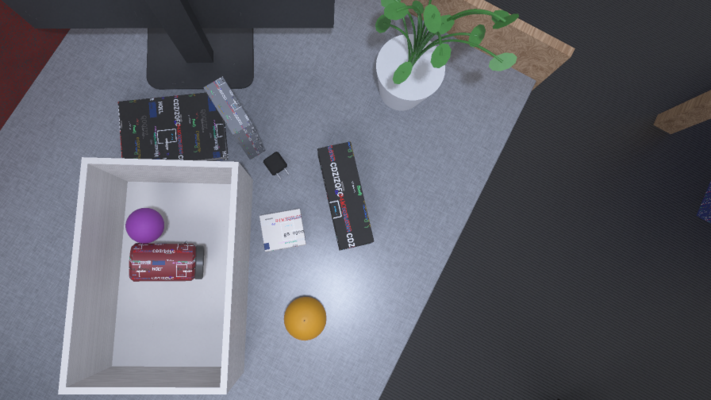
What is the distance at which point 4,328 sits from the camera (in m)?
0.923

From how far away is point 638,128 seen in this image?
205.8cm

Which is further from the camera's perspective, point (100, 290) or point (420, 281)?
point (420, 281)

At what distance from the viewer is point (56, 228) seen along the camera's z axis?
3.135 ft

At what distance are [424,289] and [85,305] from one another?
62.0 cm

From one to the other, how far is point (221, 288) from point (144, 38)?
55.2cm

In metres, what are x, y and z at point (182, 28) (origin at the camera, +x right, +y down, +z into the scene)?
(-0.310, -0.309, 0.867)

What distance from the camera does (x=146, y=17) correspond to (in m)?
0.878

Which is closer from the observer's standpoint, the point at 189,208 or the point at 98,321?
the point at 98,321

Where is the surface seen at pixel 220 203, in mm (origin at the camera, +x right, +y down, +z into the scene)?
(-275, 7, 980)

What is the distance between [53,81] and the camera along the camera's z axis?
0.997 metres

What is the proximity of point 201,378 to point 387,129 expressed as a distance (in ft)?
1.964

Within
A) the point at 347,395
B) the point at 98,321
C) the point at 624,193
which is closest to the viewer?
the point at 98,321

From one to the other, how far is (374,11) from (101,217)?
2.291ft

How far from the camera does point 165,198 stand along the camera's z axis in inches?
38.36

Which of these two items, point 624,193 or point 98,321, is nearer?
point 98,321

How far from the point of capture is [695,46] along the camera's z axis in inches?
83.92

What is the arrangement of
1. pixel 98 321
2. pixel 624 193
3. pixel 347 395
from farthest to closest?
pixel 624 193
pixel 347 395
pixel 98 321

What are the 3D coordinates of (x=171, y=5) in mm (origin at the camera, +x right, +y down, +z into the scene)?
(-302, -320, 792)

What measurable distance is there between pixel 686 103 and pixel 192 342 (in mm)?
1995

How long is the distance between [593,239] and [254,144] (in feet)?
5.227

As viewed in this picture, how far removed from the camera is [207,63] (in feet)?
3.324

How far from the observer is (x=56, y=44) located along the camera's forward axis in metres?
1.001
